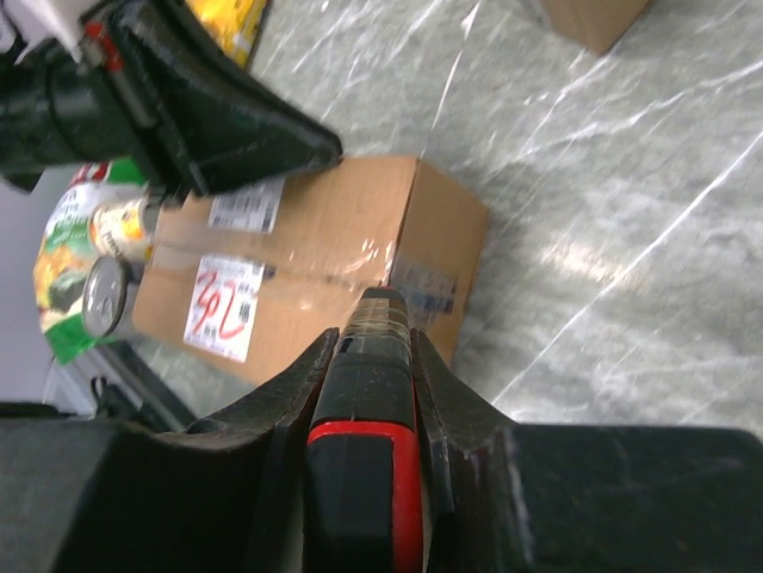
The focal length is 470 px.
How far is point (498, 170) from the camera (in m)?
0.319
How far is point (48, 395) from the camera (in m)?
0.714
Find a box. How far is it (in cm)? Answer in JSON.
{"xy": [372, 221], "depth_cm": 25.0}
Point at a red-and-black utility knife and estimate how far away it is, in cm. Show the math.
Pixel: (364, 470)
Opposite edges: (310, 430), (415, 430)
Size in pixels = 415 - 310 = 105 px
Real size ≈ 1.8 cm
Distance from the camera = focal length × real size / size in pixels = 470 × 1.8 / 105 = 8.1 cm
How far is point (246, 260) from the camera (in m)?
0.307
